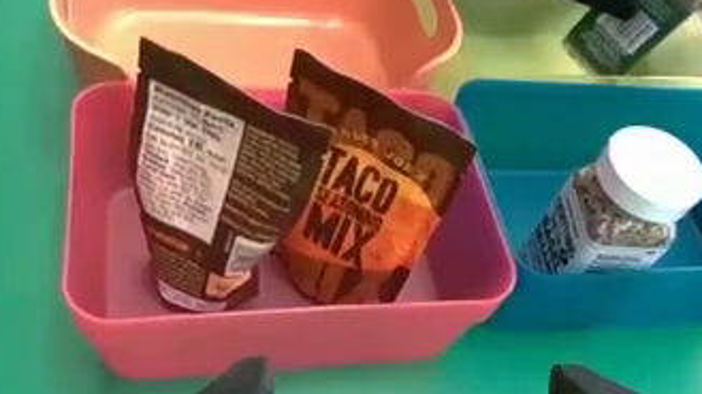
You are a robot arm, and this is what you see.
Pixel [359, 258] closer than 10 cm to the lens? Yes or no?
No
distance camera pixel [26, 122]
It's 38.4 cm away.
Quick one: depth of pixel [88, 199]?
30.9 cm from the camera.
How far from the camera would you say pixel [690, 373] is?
Roughly 36.4 cm.
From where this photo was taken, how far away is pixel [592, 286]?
The depth is 32.0 cm.
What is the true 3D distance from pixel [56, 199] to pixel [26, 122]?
It's about 5.7 cm.
